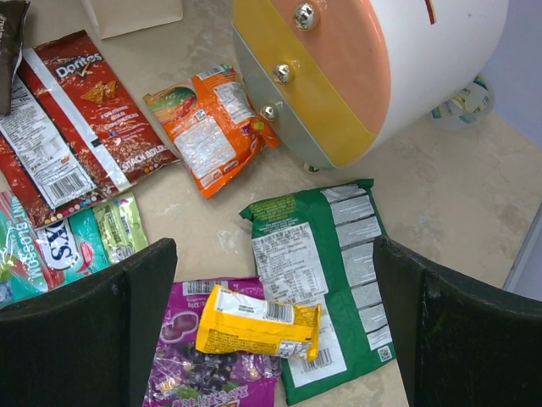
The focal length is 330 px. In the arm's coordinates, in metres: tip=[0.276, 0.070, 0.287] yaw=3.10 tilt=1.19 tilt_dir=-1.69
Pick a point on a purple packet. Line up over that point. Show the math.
Purple packet: pixel (189, 377)
Spot straight below the gripper: (238, 280)
Error right in the image ~ -0.045 m
Error up in the image ~ -0.094 m
Image right, in the arm's axes = (cos(yaw), sin(yaw)) = (cos(3.10), sin(3.10)) = (-0.999, 0.042)
Image up, in the arm's axes = (-sin(yaw), cos(yaw)) = (-0.042, -0.999)
Move = error right * image right + error up * image up = -0.045 * (-0.999, 0.042) + (-0.094) * (-0.042, -0.999) = (0.049, 0.092) m
Goal = tip + move = (0.276, 0.070) + (0.049, 0.092) = (0.325, 0.162) m
Length of the move = sqrt(0.049**2 + 0.092**2) = 0.104 m
Lined up already (within 0.02 m)? 0.104 >= 0.02, so no
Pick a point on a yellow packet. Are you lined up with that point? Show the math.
Yellow packet: pixel (238, 322)
Spot straight below the gripper: (238, 280)
Error right in the image ~ 0.000 m
Error up in the image ~ -0.043 m
Image right, in the arm's axes = (cos(yaw), sin(yaw)) = (cos(3.10), sin(3.10)) = (-0.999, 0.042)
Image up, in the arm's axes = (-sin(yaw), cos(yaw)) = (-0.042, -0.999)
Move = error right * image right + error up * image up = 0.000 * (-0.999, 0.042) + (-0.043) * (-0.042, -0.999) = (0.002, 0.043) m
Goal = tip + move = (0.276, 0.070) + (0.002, 0.043) = (0.278, 0.113) m
Length of the move = sqrt(0.002**2 + 0.043**2) = 0.043 m
Lined up (within 0.02 m)? 0.043 >= 0.02, so no
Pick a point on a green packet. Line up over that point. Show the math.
Green packet: pixel (315, 235)
Spot straight below the gripper: (238, 280)
Error right in the image ~ 0.095 m
Error up in the image ~ 0.057 m
Image right, in the arm's axes = (cos(yaw), sin(yaw)) = (cos(3.10), sin(3.10)) = (-0.999, 0.042)
Image up, in the arm's axes = (-sin(yaw), cos(yaw)) = (-0.042, -0.999)
Move = error right * image right + error up * image up = 0.095 * (-0.999, 0.042) + 0.057 * (-0.042, -0.999) = (-0.097, -0.053) m
Goal = tip + move = (0.276, 0.070) + (-0.097, -0.053) = (0.179, 0.017) m
Length of the move = sqrt((-0.097)**2 + (-0.053)**2) = 0.111 m
Lined up already (within 0.02 m)? 0.111 >= 0.02, so no
